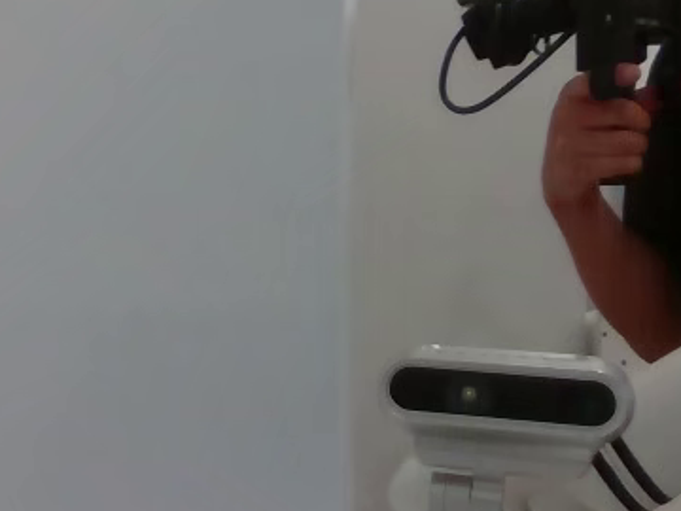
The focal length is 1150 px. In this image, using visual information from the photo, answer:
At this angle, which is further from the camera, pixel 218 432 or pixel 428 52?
pixel 428 52

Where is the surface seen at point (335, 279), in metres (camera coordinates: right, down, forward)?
(-0.003, 0.016, 0.772)

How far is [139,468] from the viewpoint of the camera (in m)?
0.766

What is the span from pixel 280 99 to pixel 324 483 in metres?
0.260

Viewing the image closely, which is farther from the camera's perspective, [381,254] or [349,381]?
[381,254]

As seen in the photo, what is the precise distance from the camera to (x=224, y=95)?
78.4 cm

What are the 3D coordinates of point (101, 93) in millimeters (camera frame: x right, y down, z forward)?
(-163, -110, 788)

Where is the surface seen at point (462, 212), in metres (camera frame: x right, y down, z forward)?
(0.164, -0.057, 1.565)

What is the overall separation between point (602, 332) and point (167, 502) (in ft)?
2.874

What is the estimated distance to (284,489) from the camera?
2.499 feet

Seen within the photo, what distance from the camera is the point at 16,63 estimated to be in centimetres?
79.3

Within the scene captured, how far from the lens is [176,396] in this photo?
76.9 cm

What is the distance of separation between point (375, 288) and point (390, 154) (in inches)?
7.25

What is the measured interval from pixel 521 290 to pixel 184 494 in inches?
34.15

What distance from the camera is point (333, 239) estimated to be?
77.4cm

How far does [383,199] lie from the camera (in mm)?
1570

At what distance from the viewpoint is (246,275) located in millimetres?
774

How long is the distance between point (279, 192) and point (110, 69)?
0.143 meters

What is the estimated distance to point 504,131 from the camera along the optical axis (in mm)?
1576

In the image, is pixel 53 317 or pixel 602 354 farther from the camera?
pixel 602 354

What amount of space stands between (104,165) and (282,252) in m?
0.136
